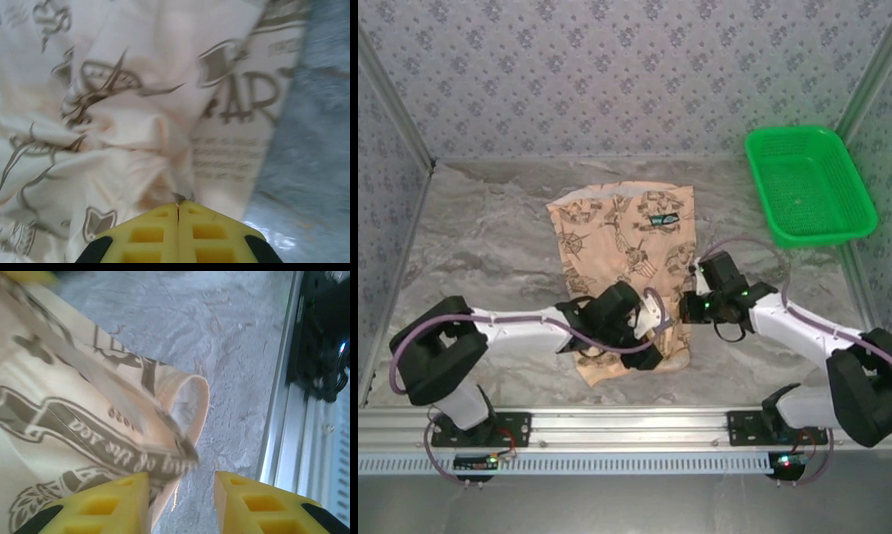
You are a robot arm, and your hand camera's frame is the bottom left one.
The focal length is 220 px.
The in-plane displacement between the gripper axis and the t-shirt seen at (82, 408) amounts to 4.7 cm to the left and 2.6 cm up.
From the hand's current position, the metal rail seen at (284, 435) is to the right.
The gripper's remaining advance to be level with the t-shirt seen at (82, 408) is 2.1 cm.
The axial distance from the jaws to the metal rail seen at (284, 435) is 10.2 cm.
